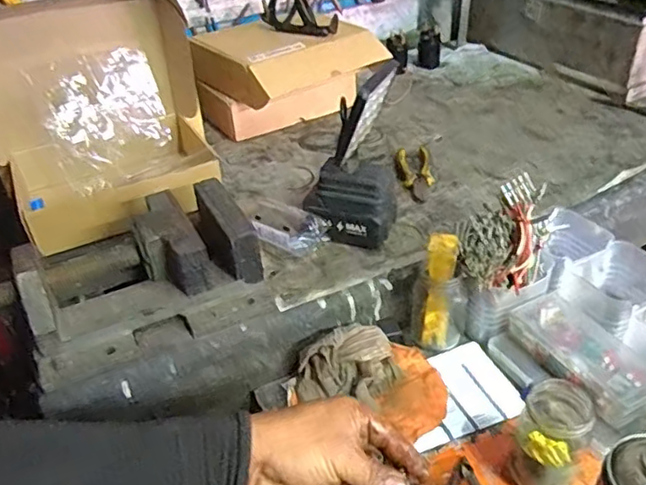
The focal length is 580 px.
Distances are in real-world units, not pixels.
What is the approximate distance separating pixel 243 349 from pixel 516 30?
1.051 meters

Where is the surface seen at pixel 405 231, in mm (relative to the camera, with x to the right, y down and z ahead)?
(112, -15, 786)

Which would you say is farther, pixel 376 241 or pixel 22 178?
pixel 22 178

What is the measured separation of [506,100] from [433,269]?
618mm

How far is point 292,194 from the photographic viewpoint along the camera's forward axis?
2.858ft

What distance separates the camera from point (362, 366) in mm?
631

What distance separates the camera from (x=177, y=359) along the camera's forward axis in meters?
0.619

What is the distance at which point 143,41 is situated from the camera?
2.777ft

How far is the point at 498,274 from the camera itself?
2.099 feet

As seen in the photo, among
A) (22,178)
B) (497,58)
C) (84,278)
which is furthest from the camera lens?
(497,58)

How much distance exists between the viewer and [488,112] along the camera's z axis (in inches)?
42.87

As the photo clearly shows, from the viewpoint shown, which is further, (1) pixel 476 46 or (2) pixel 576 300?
(1) pixel 476 46

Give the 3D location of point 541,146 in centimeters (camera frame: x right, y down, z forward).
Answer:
(36.5, -16.0, 97.4)

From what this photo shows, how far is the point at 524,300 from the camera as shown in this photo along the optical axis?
2.238ft

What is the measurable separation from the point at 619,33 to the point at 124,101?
0.876 m

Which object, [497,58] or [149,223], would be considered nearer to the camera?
[149,223]

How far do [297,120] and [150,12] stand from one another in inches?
13.19

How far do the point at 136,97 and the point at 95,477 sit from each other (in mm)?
604

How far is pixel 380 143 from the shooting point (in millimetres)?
998

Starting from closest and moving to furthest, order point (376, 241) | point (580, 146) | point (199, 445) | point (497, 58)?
point (199, 445)
point (376, 241)
point (580, 146)
point (497, 58)

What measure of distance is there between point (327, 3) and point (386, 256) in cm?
70.9

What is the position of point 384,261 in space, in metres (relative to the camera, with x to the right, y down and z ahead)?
(0.077, 0.025, 0.731)

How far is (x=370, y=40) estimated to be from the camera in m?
1.003
